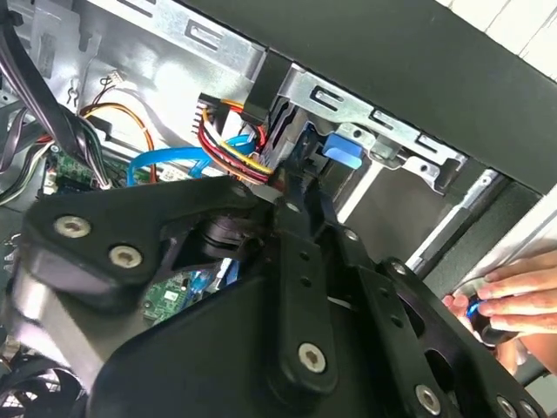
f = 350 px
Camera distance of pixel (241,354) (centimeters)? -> 7 cm.
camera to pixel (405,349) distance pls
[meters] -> 0.07 m.
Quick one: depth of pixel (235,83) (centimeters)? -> 28 cm.
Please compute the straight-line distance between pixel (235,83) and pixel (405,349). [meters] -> 0.25 m.
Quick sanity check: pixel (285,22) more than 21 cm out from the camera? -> No.
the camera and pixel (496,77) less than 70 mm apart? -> No.
